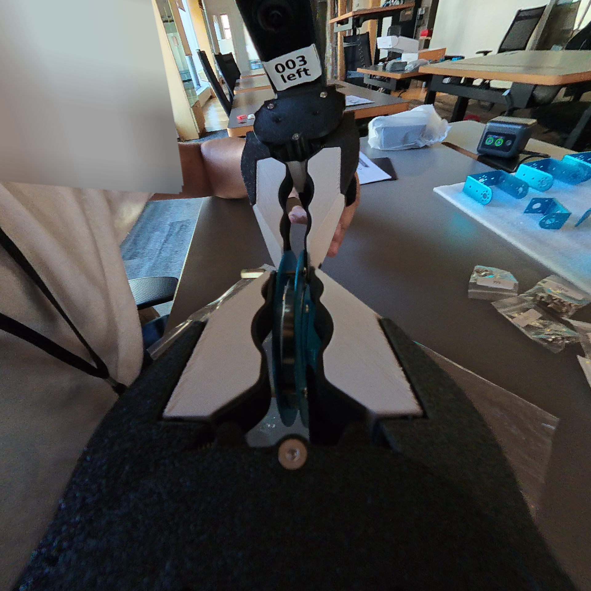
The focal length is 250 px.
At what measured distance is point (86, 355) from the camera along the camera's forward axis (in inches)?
10.91

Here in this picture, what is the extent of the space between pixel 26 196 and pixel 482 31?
6780 millimetres

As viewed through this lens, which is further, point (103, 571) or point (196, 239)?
point (196, 239)

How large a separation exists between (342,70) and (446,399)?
16.589 ft

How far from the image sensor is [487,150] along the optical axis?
523 millimetres

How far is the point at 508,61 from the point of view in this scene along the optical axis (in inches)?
58.69

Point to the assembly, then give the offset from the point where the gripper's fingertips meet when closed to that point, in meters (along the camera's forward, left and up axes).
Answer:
(291, 335), offset (-0.022, 0.002, -0.036)

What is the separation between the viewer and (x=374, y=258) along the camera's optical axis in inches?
12.94

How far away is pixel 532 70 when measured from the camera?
3.897 ft

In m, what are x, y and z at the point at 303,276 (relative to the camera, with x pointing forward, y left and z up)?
(0.147, -0.005, 0.011)

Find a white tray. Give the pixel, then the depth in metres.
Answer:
(527, 236), 0.319 metres

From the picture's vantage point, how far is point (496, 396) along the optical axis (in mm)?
191

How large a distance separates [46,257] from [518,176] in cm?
66.0

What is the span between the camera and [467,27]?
4393 mm

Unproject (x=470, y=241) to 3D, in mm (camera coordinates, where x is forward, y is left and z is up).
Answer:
(331, -234, 72)

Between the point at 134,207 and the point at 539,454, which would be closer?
the point at 539,454

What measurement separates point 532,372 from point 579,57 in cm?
217.3

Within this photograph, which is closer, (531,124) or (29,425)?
(29,425)

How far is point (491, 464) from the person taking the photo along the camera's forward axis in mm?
53
